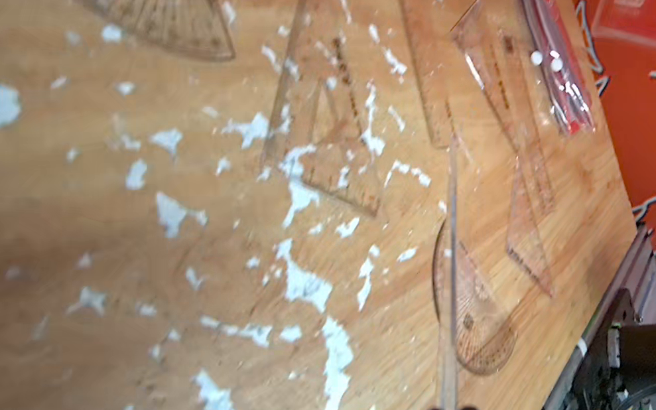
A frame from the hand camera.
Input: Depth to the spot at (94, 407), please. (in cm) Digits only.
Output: 14
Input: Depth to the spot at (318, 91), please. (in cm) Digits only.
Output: 22
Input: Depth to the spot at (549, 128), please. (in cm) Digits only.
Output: 40
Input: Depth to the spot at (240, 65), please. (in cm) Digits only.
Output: 19
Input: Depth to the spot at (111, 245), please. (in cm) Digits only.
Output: 15
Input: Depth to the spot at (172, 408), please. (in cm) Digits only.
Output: 16
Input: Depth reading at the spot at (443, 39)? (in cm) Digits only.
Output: 30
